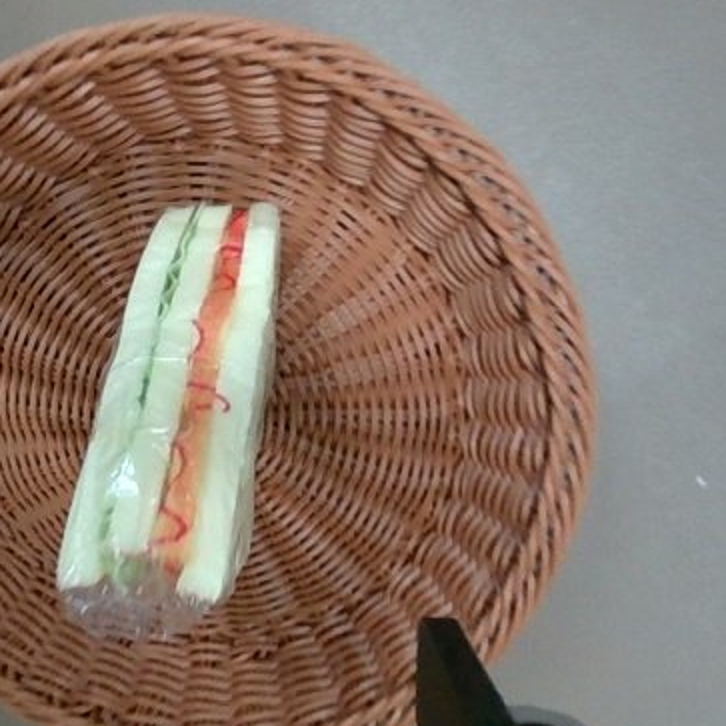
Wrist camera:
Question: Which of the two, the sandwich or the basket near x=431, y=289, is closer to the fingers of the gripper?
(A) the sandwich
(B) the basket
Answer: (A) the sandwich

